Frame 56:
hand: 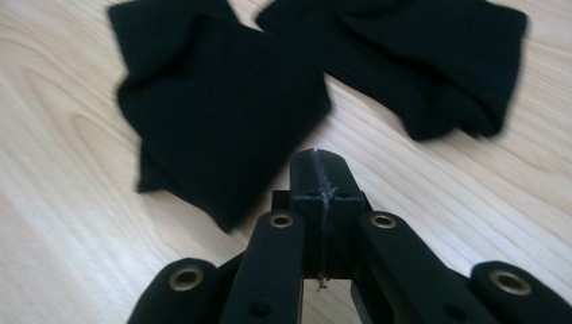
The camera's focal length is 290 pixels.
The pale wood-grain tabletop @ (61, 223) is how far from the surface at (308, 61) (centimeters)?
14.3 centimeters
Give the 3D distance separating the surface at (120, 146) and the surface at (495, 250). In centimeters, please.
18.2 centimeters
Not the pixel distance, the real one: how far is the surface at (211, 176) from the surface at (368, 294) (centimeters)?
8.8 centimeters
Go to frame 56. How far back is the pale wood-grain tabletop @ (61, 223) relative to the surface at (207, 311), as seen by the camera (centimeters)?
8.3 centimeters
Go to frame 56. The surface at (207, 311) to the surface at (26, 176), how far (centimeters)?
14.8 centimeters
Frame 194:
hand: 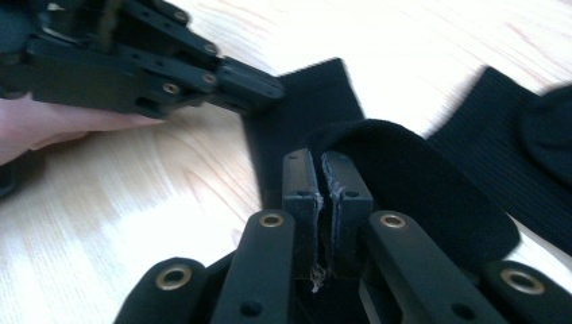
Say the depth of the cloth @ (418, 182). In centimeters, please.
14.4 centimeters
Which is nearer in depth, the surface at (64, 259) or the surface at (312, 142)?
the surface at (312, 142)
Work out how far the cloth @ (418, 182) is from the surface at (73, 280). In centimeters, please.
19.2 centimeters
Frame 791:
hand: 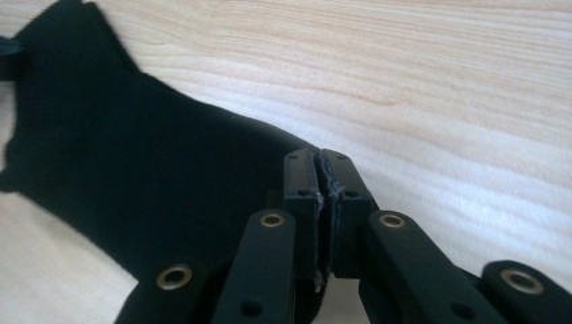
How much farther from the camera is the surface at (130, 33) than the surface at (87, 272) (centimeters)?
6.8 centimeters
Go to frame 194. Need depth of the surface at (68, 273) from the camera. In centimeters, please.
16.3 centimeters
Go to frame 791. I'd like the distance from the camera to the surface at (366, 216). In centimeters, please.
7.6 centimeters
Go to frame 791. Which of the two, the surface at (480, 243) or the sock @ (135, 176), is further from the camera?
the sock @ (135, 176)
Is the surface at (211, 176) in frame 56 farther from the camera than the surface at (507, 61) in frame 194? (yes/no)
no
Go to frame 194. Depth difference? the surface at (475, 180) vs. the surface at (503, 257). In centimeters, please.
2.8 centimeters
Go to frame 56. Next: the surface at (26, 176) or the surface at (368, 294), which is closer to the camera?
the surface at (368, 294)
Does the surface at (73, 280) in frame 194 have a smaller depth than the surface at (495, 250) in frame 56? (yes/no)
no
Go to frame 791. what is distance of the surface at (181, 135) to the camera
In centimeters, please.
16.7 centimeters
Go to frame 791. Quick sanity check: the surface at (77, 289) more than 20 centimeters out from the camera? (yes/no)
no
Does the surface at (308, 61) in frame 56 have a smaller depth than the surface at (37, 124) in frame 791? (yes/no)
yes
